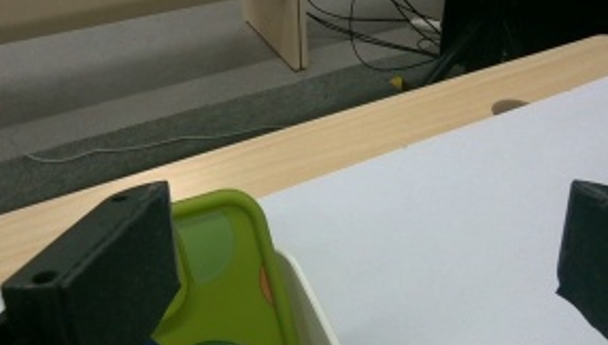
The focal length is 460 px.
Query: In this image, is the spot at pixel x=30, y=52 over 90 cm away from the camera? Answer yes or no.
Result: Yes
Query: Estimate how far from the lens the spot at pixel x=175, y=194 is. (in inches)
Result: I'd say 15.5 in.
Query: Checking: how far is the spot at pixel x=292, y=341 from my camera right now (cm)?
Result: 18.2 cm.
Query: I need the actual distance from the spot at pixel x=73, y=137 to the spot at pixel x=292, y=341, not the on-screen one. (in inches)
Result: About 62.0 in, straight-line.
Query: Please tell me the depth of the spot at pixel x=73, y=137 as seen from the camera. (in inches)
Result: The depth is 61.2 in.
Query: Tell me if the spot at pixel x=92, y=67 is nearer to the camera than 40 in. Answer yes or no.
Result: No
